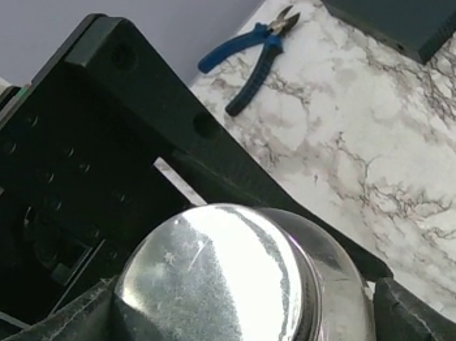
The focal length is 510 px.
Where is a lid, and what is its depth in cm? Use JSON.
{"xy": [214, 310], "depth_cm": 11.7}
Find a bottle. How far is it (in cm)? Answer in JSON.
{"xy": [242, 324], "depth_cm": 11.3}
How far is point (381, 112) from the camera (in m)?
0.524
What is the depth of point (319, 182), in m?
0.532
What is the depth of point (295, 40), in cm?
62.4
